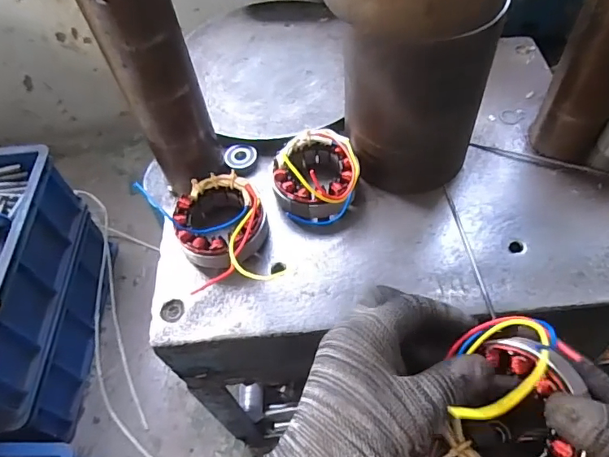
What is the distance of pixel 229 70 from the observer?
0.590m

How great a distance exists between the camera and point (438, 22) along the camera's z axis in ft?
1.070

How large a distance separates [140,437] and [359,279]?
562mm

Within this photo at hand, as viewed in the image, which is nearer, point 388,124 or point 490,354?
point 490,354

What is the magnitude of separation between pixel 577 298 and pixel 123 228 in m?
0.930

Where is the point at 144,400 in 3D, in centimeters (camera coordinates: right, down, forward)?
(-27.4, 29.5, 84.3)

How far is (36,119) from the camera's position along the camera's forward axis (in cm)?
115.5

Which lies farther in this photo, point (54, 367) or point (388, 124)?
point (54, 367)

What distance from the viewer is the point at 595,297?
16.28 inches

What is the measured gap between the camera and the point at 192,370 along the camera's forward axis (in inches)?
18.87

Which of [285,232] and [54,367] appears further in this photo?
[54,367]

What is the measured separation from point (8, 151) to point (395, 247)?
681mm

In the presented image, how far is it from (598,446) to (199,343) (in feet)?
1.013

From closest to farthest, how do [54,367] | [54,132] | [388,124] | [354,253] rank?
[388,124], [354,253], [54,367], [54,132]

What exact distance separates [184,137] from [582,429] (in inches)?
14.93

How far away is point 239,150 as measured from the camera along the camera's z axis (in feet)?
1.729

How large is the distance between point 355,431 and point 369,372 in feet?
0.103

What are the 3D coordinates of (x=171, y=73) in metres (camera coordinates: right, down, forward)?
(-0.109, -0.127, 0.391)

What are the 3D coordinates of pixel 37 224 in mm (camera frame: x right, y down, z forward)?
(-416, -8, 764)

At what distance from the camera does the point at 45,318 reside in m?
0.770

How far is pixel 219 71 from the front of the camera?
0.589 m

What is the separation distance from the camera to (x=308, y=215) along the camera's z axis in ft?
1.521

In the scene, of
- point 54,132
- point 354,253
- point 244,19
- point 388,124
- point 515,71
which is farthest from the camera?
point 54,132
